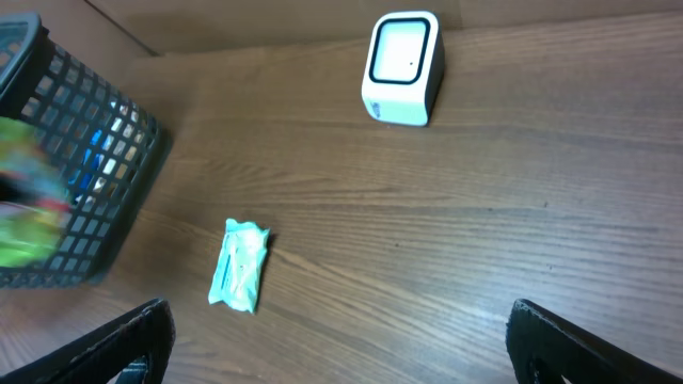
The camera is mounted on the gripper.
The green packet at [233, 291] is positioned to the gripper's left.
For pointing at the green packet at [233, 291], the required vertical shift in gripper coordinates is down.
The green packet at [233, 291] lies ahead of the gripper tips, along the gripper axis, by 0.311 m.
